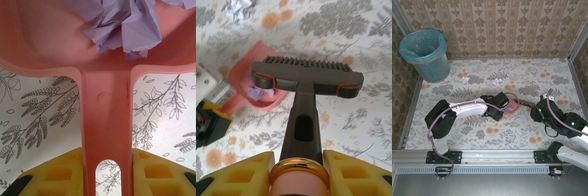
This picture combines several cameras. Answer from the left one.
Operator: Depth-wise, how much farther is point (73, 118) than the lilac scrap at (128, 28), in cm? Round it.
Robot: 4 cm.
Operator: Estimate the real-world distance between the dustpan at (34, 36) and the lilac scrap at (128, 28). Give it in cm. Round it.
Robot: 6 cm.
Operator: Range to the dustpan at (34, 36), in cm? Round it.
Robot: 11 cm.
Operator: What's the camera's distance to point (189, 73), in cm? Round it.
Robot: 11 cm.
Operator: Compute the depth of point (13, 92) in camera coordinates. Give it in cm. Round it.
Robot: 12 cm.
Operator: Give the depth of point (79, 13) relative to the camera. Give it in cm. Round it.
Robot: 10 cm.
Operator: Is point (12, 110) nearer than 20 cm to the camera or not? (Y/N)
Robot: Y.
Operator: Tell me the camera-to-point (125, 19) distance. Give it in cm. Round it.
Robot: 8 cm.
